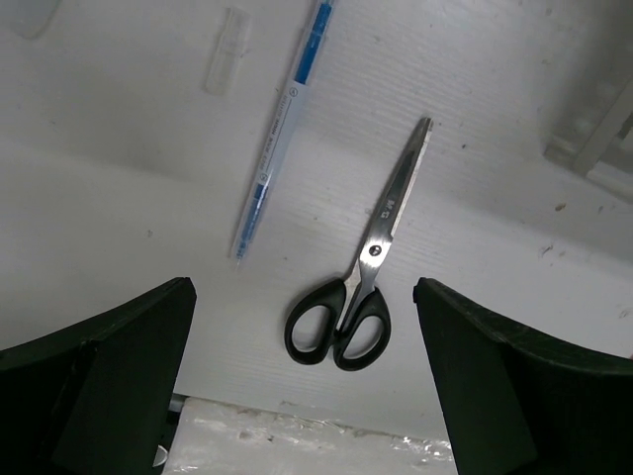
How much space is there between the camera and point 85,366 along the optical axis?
0.271 feet

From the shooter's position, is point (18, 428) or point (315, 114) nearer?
point (18, 428)

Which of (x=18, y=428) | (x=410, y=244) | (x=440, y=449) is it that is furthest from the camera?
(x=440, y=449)

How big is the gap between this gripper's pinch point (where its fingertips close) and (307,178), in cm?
6.3

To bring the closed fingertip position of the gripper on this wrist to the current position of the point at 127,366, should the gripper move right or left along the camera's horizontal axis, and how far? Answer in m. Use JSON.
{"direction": "left", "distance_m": 0.044}

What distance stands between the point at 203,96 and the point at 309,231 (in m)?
0.08

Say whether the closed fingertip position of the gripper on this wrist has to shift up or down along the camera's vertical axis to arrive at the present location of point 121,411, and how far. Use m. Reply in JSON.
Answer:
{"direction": "down", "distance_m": 0.026}

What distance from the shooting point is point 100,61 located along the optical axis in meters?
0.16

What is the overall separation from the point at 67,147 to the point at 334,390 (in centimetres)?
21.5

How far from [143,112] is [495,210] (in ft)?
0.59

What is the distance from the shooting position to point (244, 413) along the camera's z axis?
10.78 inches

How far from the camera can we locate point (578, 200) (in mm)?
209

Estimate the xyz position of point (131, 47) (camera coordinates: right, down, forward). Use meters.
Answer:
(-0.076, -0.079, 0.156)

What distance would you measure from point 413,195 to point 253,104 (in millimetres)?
91

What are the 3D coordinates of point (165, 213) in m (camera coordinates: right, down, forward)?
(-0.077, -0.015, 0.193)

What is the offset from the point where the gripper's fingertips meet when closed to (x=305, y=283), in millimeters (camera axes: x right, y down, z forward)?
(-2, 7, 72)

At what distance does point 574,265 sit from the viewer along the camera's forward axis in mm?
232

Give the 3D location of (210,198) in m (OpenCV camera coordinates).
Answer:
(-0.054, -0.022, 0.191)

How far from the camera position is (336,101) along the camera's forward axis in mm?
173

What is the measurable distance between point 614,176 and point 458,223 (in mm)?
73

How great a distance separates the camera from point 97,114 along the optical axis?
167 mm

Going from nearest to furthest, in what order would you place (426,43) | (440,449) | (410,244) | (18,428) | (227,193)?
(18,428) < (426,43) < (227,193) < (410,244) < (440,449)

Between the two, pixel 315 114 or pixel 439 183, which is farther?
pixel 439 183

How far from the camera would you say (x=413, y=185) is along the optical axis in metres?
0.20

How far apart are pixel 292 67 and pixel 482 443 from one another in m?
0.15

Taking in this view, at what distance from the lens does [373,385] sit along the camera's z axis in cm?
27.1

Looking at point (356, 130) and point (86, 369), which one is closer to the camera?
point (86, 369)
